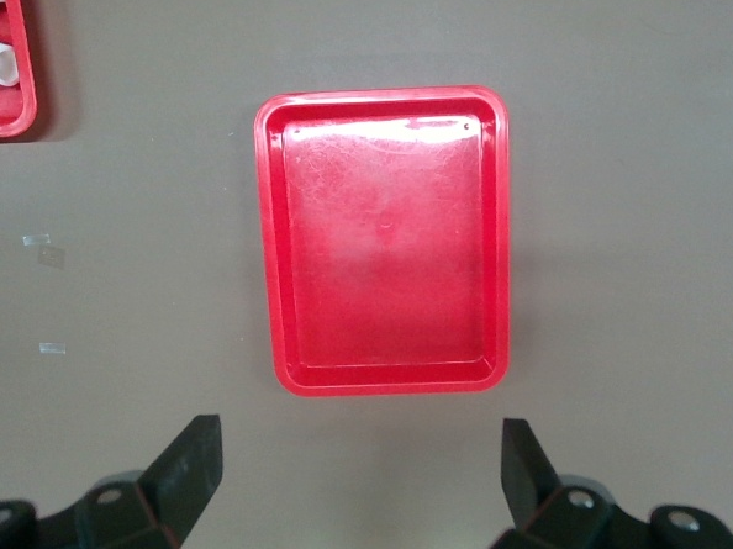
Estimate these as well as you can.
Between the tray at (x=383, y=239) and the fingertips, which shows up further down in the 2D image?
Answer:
The fingertips
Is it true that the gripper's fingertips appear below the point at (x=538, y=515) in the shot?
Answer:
No
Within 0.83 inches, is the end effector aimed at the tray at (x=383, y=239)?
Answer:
No
